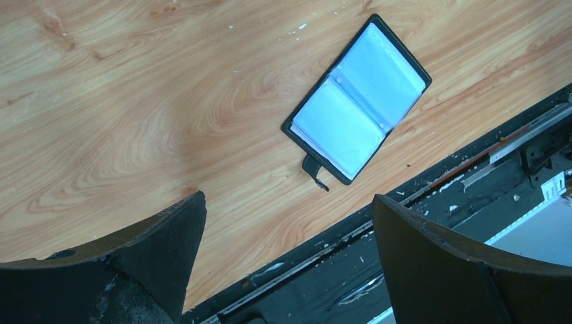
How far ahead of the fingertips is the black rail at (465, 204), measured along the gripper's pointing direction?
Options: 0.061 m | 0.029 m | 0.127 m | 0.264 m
0.127 m
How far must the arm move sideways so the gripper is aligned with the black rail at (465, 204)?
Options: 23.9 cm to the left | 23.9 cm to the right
23.9 cm to the right
